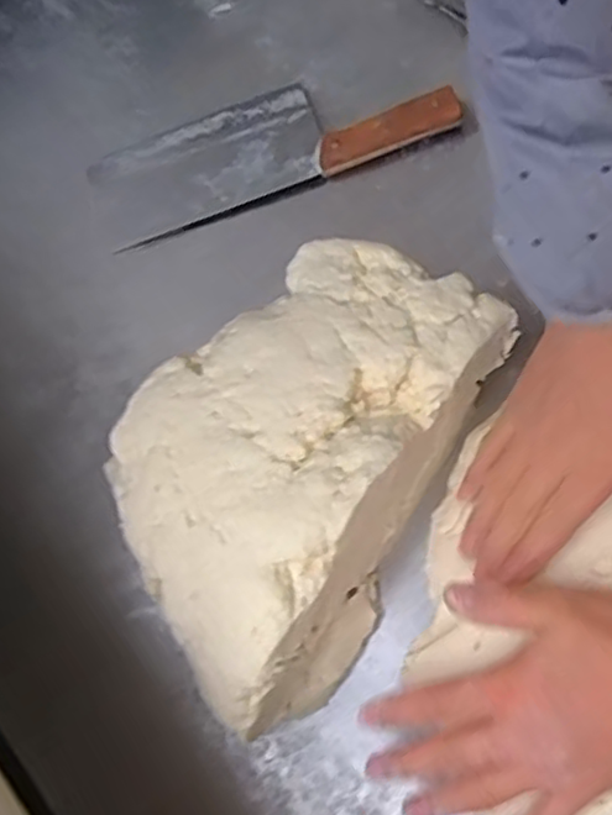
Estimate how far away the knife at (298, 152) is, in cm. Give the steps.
Edge pixels: (96, 211), (452, 85)
Physical size across the view ≈ 30.1 cm
Size in the image = √((452 − 96)² + (211 − 85)²) = 378 px
Focal length ≈ 760 px
Depth = focal length × physical size / size in the image = 760 × 30.1 / 378 = 60.5 cm
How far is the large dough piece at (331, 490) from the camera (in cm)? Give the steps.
Edge pixels: (464, 275), (239, 737)
Physical size across the view ≈ 32.5 cm
Size in the image = √((464 − 239)² + (737 − 275)²) = 514 px
Depth = focal length × physical size / size in the image = 760 × 32.5 / 514 = 48.1 cm
